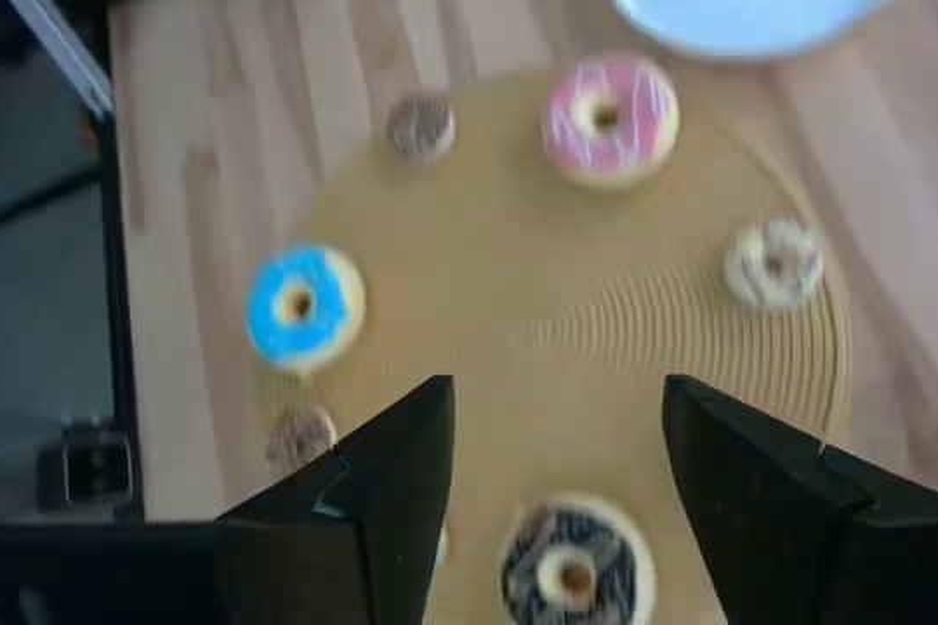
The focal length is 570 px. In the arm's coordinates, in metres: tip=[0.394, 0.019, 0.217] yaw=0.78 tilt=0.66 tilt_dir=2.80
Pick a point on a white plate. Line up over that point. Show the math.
White plate: at (725, 28)
Where the gripper would land: (664, 430)
Gap right in the image: about 0.051 m
Gap up in the image: about 0.245 m
Image right, in the arm's axes = (cos(yaw), sin(yaw)) = (cos(0.78), sin(0.78)) = (0.711, 0.703)
Image up, in the arm's axes = (-sin(yaw), cos(yaw)) = (-0.703, 0.711)
Move = gap right * image right + gap up * image up = 0.051 * (0.711, 0.703) + 0.245 * (-0.703, 0.711) = (-0.136, 0.210) m
Target = tip + move = (0.394, 0.019) + (-0.136, 0.210) = (0.258, 0.229) m
Length of the move = sqrt((-0.136)^2 + 0.210^2) = 0.250 m
Lined up before moving (within 0.02 m)? 0.250 >= 0.02, so no
